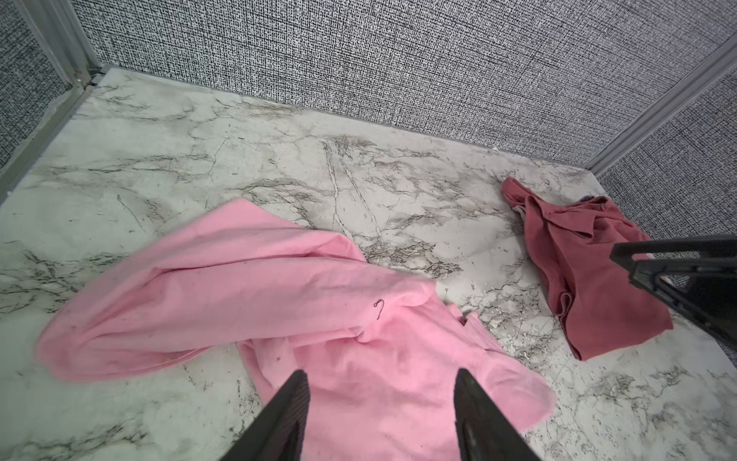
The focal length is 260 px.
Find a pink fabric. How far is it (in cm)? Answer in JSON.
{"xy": [259, 282], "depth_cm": 26.0}
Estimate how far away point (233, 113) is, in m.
0.43
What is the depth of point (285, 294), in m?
0.26
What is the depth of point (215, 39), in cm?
43.0
